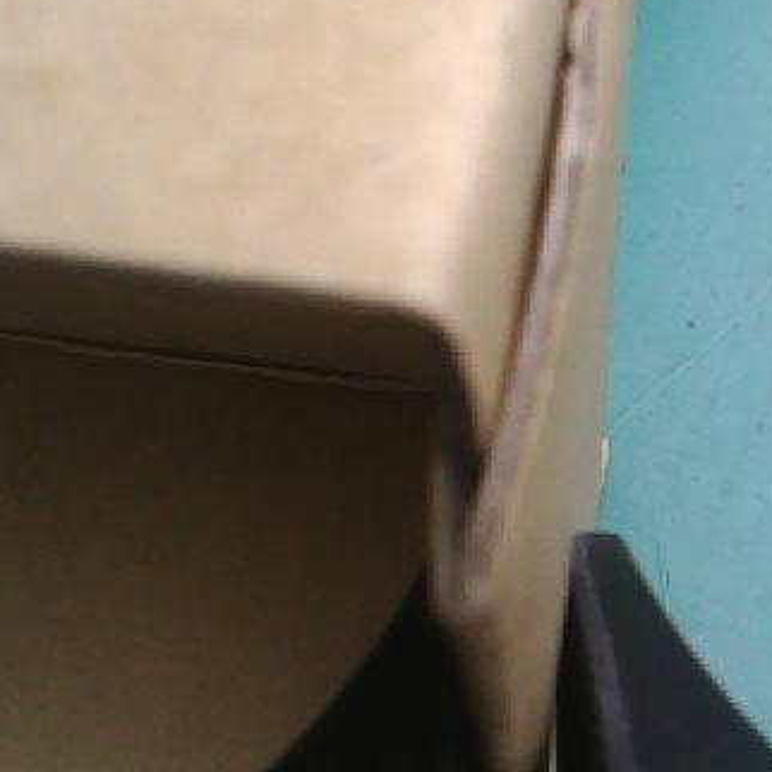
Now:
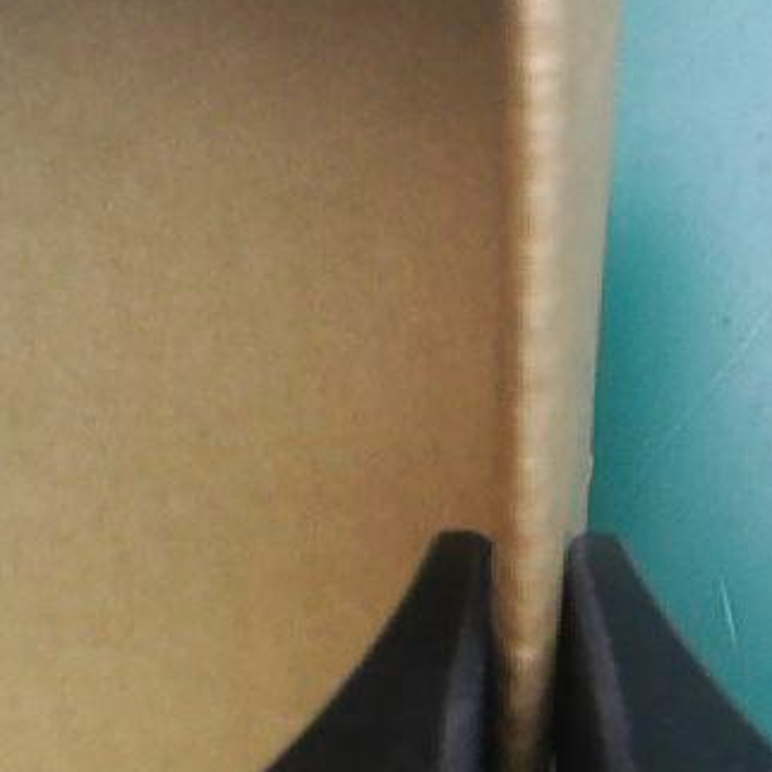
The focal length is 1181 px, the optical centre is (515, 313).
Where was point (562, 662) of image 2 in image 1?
on the gripper
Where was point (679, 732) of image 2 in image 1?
on the gripper
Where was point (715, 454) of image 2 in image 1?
[672, 433]
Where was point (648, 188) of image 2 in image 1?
[642, 209]
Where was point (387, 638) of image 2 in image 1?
on the gripper
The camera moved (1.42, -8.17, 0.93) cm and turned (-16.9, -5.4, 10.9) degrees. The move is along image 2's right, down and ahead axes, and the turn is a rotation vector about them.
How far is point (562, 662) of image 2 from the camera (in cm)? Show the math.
In image 1: it moves with the camera, so can't triangulate
Depth by eye ≈ 10.3 cm
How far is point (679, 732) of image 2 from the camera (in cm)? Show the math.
In image 1: it moves with the camera, so can't triangulate
Depth by eye ≈ 8.3 cm
